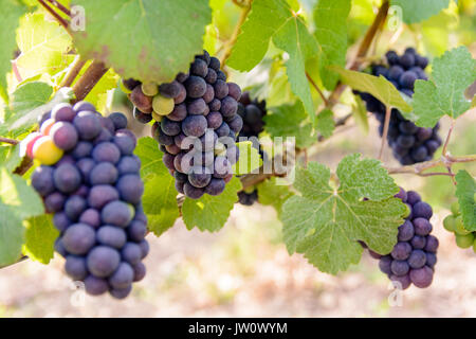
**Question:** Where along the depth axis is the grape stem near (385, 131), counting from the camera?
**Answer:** 50.9 centimeters, roughly.

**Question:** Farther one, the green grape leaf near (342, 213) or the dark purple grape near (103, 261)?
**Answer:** It would be the green grape leaf.

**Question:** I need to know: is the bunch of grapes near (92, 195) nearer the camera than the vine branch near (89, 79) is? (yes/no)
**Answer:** Yes.

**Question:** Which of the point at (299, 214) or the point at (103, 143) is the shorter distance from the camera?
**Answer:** The point at (103, 143) is closest.

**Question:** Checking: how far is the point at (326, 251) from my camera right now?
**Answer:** Somewhere near 44.7 centimeters.

